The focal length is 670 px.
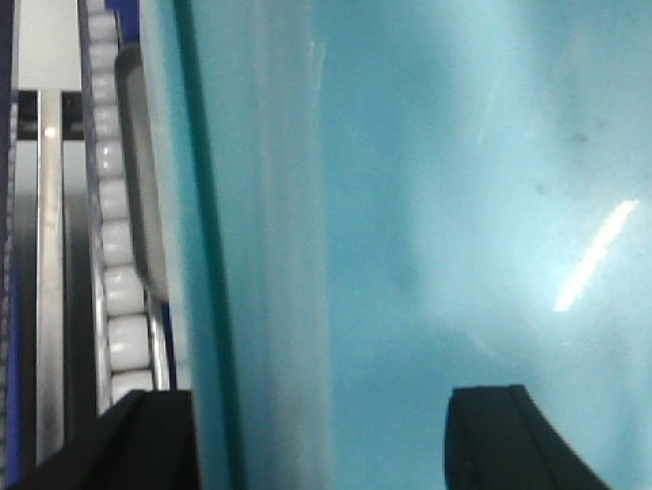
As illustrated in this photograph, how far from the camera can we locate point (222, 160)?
11.5cm

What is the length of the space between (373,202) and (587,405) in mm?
95

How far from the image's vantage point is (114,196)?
0.47 metres

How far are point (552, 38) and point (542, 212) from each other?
0.182 feet

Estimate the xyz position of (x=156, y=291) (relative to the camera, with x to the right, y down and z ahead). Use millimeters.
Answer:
(-109, 29, 429)

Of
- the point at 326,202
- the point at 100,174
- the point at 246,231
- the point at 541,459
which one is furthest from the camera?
the point at 100,174

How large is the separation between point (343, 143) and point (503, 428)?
0.12 metres

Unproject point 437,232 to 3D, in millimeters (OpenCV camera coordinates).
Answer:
(34, -4, 207)

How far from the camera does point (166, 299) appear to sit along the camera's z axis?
425mm

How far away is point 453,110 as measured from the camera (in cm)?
21.1

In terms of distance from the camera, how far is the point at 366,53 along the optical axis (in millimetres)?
203

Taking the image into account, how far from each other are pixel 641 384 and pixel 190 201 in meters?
0.17

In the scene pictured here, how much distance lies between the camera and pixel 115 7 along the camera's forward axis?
54.2 cm

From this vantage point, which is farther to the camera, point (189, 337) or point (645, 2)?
point (645, 2)

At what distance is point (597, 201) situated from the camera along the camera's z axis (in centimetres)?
21.6

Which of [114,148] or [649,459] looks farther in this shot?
[114,148]

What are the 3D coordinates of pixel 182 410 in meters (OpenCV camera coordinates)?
(-0.021, 0.024, 0.098)

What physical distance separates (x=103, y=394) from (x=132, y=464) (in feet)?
1.16

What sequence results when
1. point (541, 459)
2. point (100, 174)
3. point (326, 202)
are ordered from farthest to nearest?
point (100, 174)
point (326, 202)
point (541, 459)

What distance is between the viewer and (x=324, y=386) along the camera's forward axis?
0.664ft

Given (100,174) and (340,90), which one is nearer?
(340,90)

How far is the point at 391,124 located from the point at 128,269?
0.929 ft

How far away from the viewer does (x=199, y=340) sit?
0.316ft
